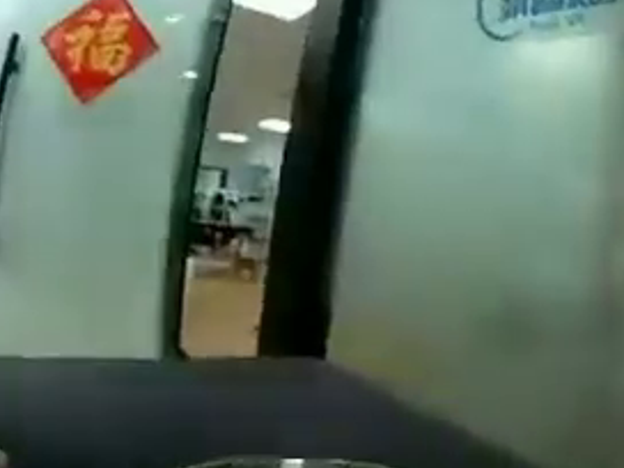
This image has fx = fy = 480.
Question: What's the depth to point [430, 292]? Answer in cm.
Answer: 65 cm or so.

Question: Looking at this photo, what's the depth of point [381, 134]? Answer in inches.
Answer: 30 in from the camera.

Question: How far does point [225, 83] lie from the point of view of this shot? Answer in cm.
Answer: That's 168 cm.

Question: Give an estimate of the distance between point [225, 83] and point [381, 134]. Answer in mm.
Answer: My estimate is 1075 mm.

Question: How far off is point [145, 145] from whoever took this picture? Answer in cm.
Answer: Estimated at 163 cm.

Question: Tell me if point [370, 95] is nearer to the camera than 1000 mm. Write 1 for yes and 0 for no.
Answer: 1

